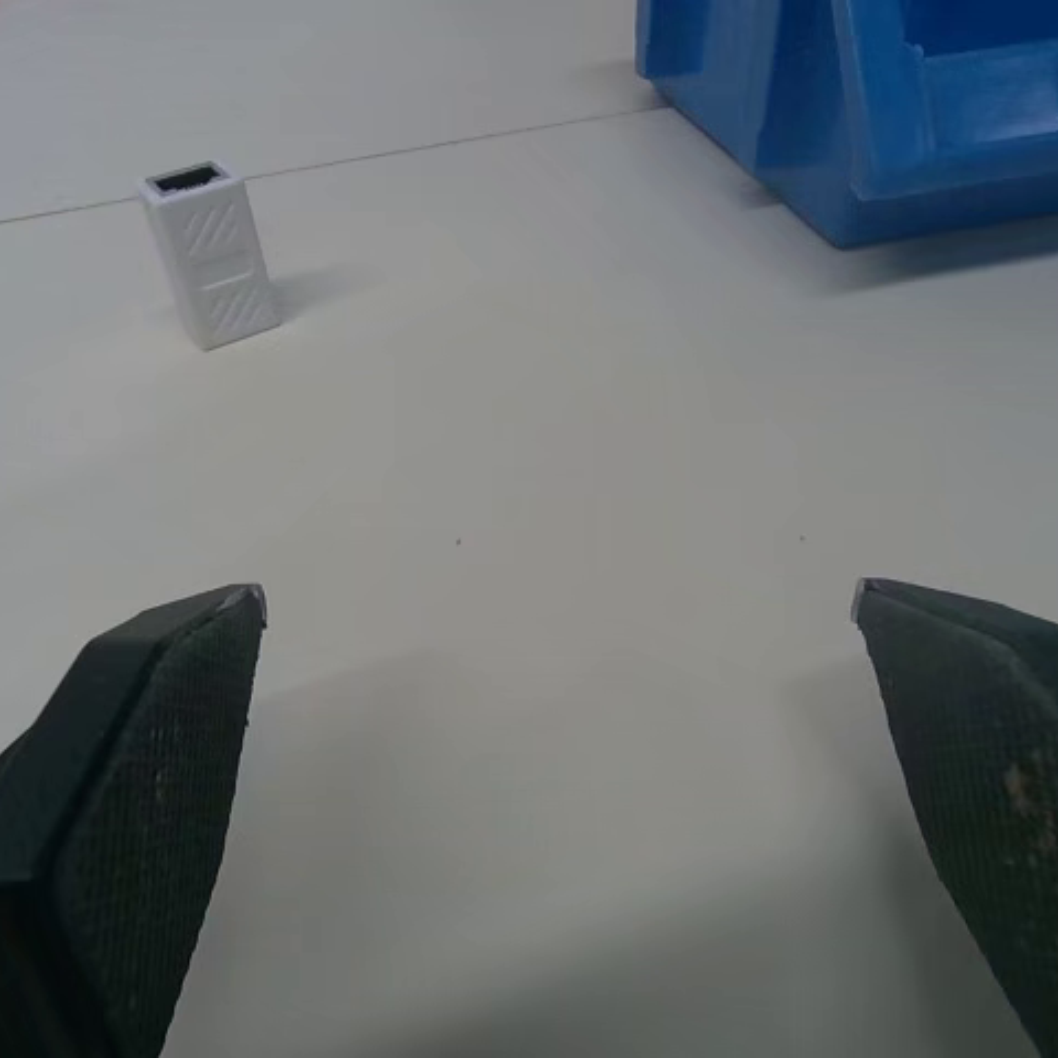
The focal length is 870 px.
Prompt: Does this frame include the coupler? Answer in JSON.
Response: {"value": true}

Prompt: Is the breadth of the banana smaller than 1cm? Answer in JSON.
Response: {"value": null}

